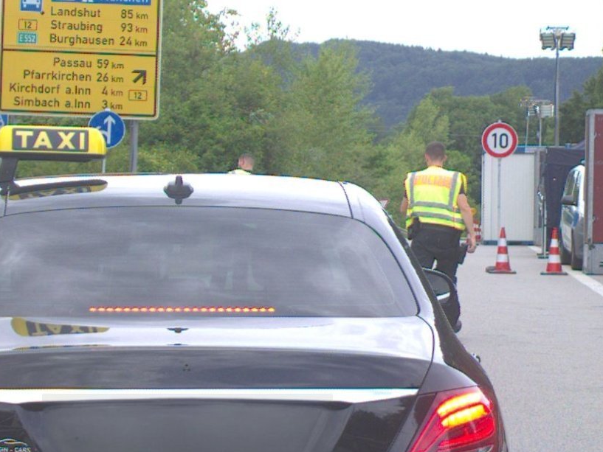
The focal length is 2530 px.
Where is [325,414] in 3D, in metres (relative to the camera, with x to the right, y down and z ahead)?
(0.06, 0.45, 6.13)

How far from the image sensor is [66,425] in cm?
612

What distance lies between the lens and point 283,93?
6372 cm

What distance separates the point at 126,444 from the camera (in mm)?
6281

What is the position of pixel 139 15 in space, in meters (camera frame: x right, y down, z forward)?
(-3.33, -4.29, 51.91)

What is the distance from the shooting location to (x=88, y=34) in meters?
51.8

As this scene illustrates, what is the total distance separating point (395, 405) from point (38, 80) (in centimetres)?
4602

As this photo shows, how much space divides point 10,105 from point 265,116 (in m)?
7.20

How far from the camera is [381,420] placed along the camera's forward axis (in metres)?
6.23

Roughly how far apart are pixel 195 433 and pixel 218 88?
55741 millimetres

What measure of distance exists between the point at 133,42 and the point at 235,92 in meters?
9.53

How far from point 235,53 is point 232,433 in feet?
192

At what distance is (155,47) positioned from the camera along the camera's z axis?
52.0m

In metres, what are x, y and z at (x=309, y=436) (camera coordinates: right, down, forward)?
(0.02, 0.53, 6.34)

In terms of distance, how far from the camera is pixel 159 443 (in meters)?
6.23

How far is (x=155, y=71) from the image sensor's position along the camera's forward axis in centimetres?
5198

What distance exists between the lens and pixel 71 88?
51.8 m

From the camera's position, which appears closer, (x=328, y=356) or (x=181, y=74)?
(x=328, y=356)

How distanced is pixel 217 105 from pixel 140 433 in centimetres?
5479
